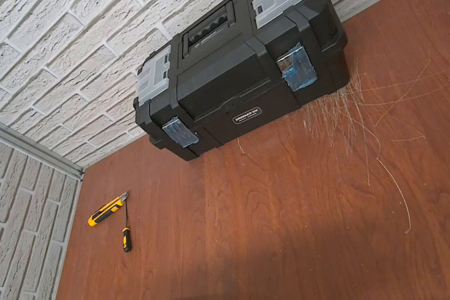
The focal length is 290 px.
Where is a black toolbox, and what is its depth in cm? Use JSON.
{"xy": [256, 60], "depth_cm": 47.1}
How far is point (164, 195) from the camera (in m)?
0.703
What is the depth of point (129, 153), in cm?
86.5
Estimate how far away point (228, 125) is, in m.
0.591
